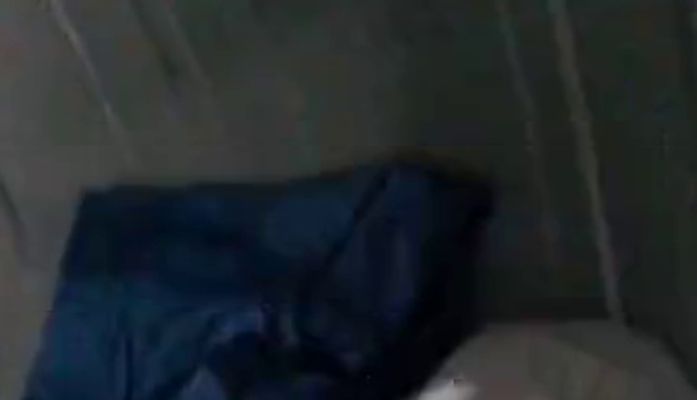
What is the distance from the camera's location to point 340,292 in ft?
1.045

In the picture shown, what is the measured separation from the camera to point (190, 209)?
366mm

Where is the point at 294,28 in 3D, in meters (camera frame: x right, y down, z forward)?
(-0.026, -0.084, 0.345)

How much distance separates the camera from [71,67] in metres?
0.406

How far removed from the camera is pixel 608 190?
28.5 cm

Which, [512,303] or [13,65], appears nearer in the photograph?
[512,303]

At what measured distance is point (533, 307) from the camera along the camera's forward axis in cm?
29.8

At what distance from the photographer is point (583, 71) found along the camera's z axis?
0.937 feet

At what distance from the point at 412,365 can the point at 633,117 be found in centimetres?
14.1

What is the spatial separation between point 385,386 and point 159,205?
0.526 feet

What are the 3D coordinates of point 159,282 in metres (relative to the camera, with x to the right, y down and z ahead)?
(-0.098, 0.043, 0.363)

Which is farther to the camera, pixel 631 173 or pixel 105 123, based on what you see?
pixel 105 123

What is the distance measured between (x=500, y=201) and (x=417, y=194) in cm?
3.8

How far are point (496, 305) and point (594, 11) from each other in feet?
0.430

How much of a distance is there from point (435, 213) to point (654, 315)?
101mm

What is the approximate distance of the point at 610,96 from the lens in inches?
11.09

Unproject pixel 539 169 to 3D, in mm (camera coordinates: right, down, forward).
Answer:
(84, -13, 298)

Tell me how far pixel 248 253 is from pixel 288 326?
45 millimetres

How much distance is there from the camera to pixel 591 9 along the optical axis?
280mm

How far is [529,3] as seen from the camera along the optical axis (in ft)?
0.957

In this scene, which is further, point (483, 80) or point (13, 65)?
point (13, 65)
